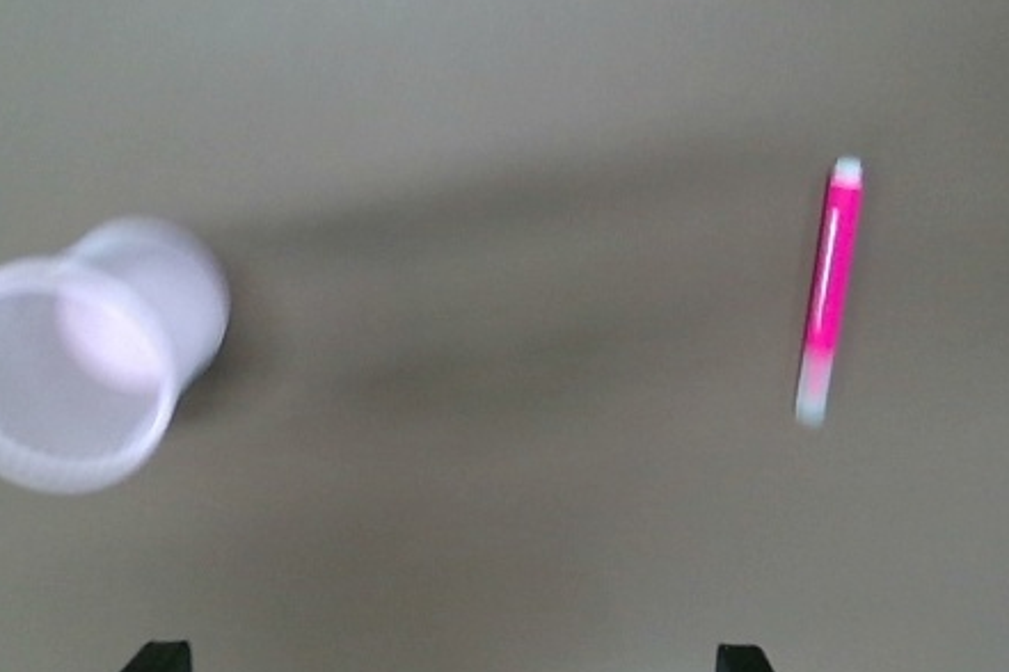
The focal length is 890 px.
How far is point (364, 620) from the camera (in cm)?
50.1
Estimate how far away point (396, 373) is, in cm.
45.3
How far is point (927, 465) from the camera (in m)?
0.490
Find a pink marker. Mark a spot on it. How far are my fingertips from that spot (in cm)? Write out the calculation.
Where the fingertips would meet: pixel (457, 664), depth ~ 16.4 cm
Pink marker: pixel (843, 193), depth ~ 42.9 cm
Ahead = object depth - fingertip depth = 42.9 - 16.4 = 26.5 cm
Right of the fingertips ~ 17.1 cm
Down from the fingertips ~ -12.9 cm
Distance = sqrt(ahead**2 + right**2 + down**2) = sqrt(26.5**2 + 17.1**2 + (-12.9)**2) = 34.1 cm
